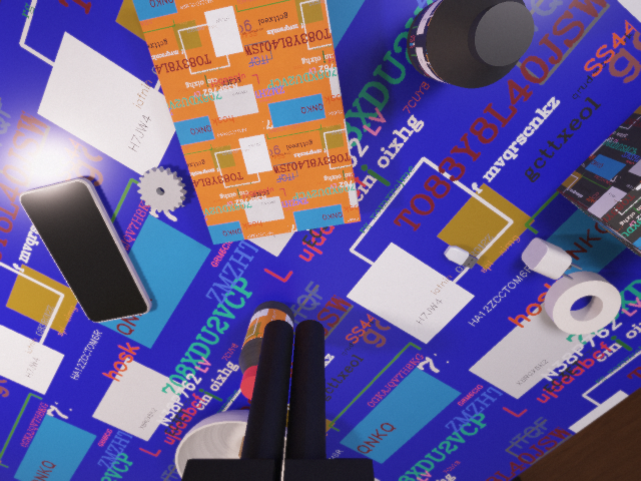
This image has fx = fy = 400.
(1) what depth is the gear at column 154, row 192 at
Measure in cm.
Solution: 38.5cm
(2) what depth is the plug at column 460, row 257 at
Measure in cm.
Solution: 40.3cm
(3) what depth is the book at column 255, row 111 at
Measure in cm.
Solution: 33.2cm
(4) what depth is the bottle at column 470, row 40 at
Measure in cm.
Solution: 21.8cm
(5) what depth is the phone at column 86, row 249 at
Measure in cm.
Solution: 41.4cm
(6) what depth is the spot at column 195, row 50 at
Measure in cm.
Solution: 31.4cm
